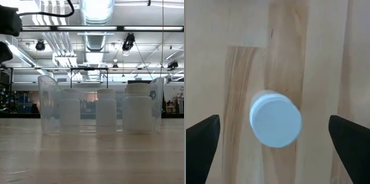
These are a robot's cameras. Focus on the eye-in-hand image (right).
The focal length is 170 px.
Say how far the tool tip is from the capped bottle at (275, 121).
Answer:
Approximately 14 millimeters
